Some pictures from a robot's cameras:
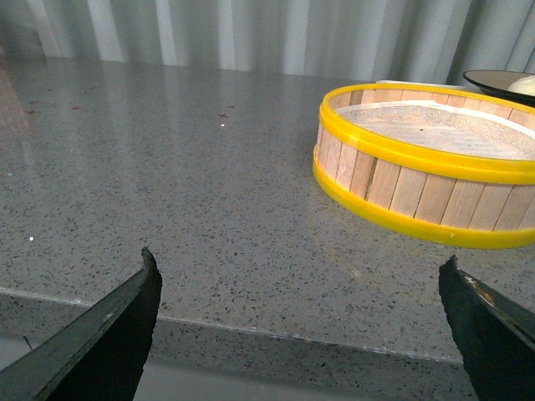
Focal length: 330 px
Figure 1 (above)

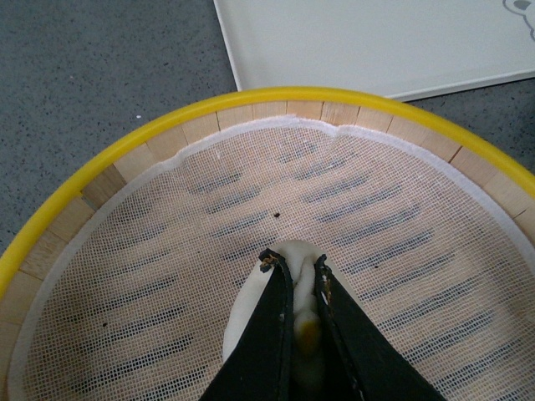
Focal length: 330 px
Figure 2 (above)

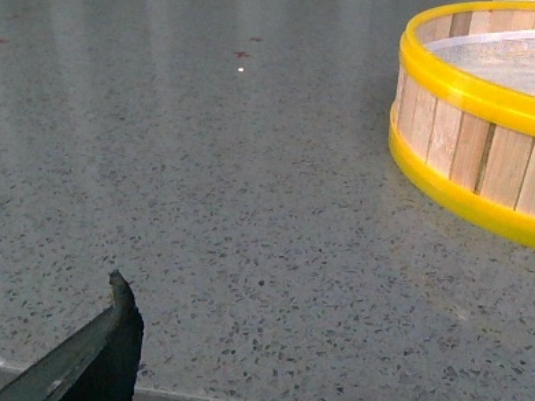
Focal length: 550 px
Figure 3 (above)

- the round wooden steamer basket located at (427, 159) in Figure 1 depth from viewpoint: 21.5 centimeters
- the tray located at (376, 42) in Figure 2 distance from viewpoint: 27.8 centimeters
